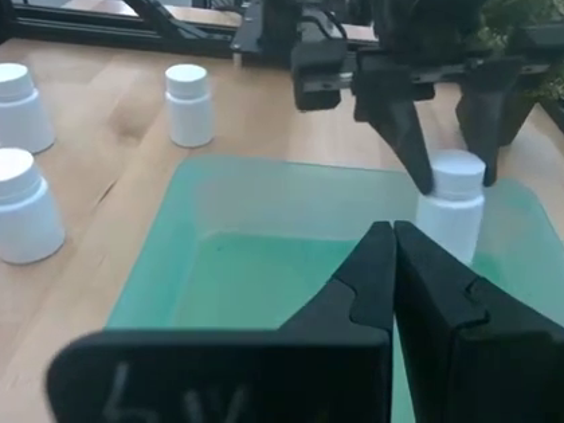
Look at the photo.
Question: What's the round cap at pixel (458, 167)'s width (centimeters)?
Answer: 3.0 cm

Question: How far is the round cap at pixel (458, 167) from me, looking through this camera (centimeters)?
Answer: 25.8 cm

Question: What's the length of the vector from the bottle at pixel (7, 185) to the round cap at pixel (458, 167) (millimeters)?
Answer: 269 mm

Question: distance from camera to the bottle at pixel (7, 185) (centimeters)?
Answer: 26.1 cm

